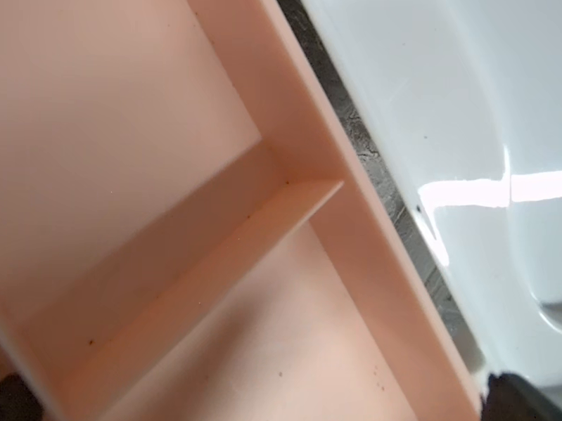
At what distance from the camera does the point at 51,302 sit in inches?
4.72

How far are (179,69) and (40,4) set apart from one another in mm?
35

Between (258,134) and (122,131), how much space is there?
0.120 ft

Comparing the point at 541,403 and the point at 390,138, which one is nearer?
the point at 541,403

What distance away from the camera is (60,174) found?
11.2 cm

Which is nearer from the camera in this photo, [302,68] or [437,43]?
[302,68]

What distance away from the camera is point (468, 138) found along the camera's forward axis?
132 mm

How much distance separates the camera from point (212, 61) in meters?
0.122

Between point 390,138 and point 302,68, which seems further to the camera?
point 390,138

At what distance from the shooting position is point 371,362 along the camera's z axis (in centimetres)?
15.9

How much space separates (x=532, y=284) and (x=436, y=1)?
0.086 m

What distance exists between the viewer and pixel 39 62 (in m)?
0.102

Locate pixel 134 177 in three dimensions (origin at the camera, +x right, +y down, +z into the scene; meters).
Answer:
(-0.038, -0.009, 0.122)

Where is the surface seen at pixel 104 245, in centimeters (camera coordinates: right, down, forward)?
(-4.6, 0.8, 12.4)

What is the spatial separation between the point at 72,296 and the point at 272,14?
3.25 inches

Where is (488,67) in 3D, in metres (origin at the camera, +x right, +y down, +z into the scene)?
(0.056, -0.037, 0.126)

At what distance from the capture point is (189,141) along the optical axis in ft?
0.412

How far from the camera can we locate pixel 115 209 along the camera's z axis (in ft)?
0.401

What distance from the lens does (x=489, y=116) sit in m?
0.131

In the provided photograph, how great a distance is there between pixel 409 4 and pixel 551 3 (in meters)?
0.037

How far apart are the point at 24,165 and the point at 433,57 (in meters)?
0.106
